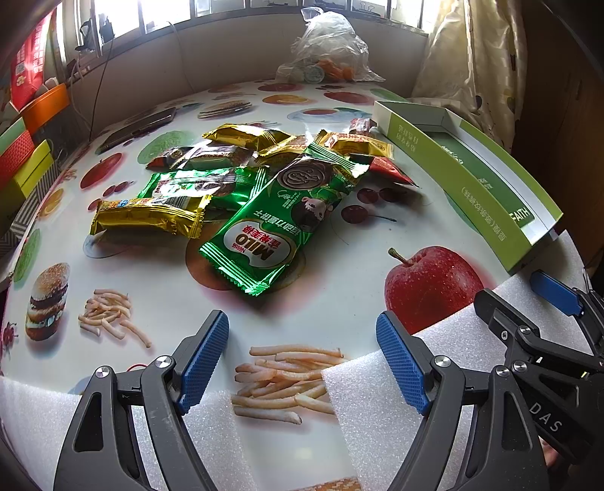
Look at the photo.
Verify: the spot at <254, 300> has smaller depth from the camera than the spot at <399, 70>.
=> Yes
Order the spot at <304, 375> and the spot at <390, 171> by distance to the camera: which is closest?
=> The spot at <304, 375>
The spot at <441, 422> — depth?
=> 43 mm
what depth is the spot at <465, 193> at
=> 162 mm
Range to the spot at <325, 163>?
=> 162 mm
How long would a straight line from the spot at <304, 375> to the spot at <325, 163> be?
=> 141 mm
